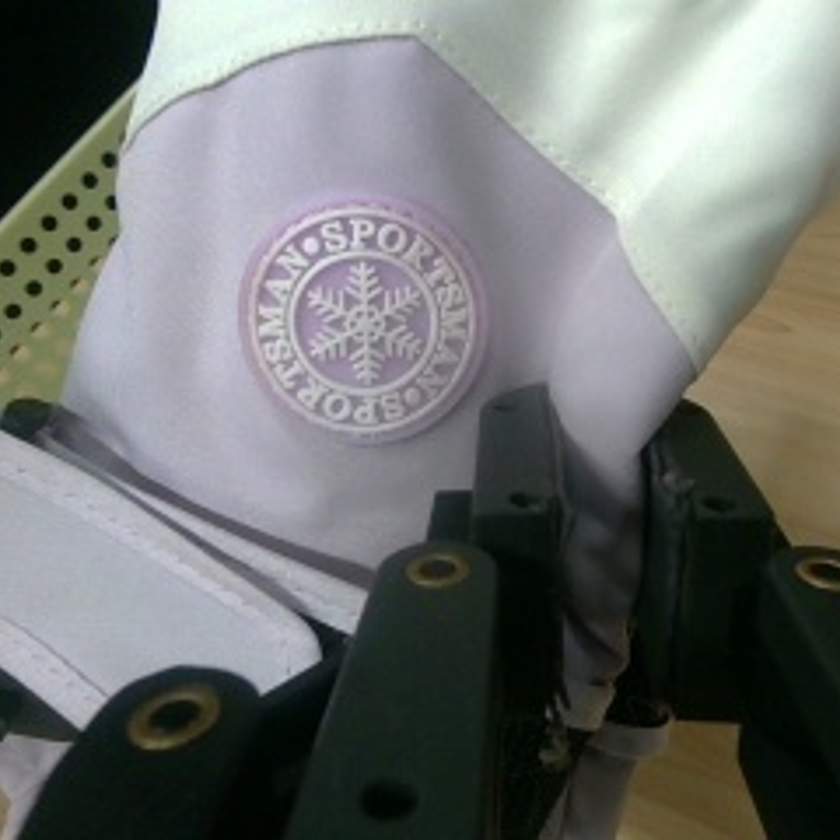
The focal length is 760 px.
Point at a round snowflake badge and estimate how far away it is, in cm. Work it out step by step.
Pixel: (365, 320)
Opposite edges: (362, 201), (362, 435)
Apparent span = 435 − 201 = 234 px
Physical span ≈ 2.8 cm
Distance from the camera = focal length × physical span ÷ apparent span = 760 × 2.8 ÷ 234 = 9.1 cm
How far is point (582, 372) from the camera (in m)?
0.093
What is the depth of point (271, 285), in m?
0.092
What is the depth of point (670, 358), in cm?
9.0
